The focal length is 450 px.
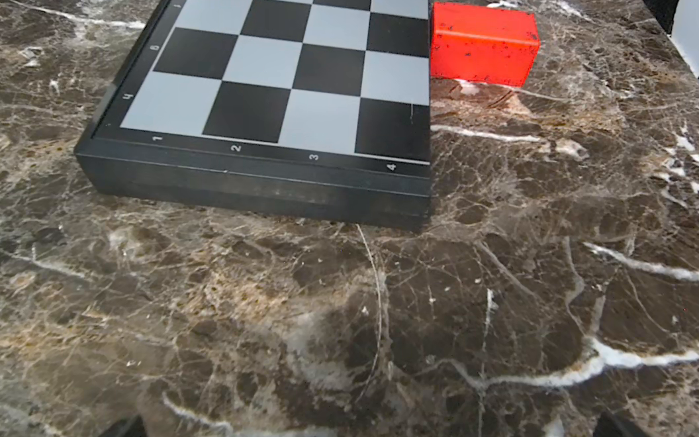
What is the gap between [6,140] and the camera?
0.215 metres

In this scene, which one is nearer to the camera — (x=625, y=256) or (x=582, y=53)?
(x=625, y=256)

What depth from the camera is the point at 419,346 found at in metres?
0.176

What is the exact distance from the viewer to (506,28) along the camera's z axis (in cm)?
23.7

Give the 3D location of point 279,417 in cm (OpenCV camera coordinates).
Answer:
(-2.4, 6.3, 16.1)

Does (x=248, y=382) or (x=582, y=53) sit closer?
(x=248, y=382)

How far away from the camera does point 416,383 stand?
0.168 metres

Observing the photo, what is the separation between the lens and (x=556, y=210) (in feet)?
0.696

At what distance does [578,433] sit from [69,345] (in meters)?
0.186

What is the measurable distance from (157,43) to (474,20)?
165 millimetres

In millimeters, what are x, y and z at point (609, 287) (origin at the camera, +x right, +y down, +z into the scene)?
(114, 27, 193)

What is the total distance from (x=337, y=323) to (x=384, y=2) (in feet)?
0.540

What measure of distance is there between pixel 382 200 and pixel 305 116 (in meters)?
0.049

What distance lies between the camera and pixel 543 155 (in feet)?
0.753

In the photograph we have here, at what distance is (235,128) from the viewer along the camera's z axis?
0.189 m

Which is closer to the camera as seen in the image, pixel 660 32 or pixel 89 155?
pixel 89 155

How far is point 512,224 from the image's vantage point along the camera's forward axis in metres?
0.207
